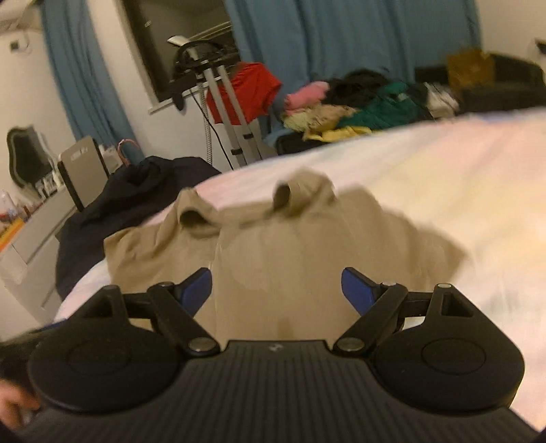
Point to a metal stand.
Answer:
(225, 102)

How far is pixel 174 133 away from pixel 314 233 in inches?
68.32

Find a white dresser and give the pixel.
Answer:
(30, 234)

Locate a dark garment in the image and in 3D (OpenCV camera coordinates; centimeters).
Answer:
(136, 194), at (-30.8, -4.4, 48.9)

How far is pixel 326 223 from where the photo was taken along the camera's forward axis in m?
0.345

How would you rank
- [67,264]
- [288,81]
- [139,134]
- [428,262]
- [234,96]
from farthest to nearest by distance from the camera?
[139,134] → [288,81] → [234,96] → [67,264] → [428,262]

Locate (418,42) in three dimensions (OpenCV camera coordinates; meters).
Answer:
(0.885, -1.088, 1.151)

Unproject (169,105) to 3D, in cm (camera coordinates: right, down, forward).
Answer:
(-79.6, -79.6, 161.9)

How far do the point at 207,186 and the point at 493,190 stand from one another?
0.585 m

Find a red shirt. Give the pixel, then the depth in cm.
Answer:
(252, 91), 107.2 cm

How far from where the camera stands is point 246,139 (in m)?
1.216

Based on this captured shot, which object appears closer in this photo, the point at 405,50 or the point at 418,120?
the point at 418,120

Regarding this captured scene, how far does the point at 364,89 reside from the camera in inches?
42.55

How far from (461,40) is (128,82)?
248.0 cm

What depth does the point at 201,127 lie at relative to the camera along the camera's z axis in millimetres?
1689

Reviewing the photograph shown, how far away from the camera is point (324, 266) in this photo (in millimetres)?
296

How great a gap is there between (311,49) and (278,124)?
49.2cm

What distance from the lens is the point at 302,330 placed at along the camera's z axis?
0.238 metres

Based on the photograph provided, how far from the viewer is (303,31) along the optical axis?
115.4 cm

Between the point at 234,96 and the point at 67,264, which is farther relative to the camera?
the point at 234,96

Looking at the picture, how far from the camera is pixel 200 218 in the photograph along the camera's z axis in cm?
43.4
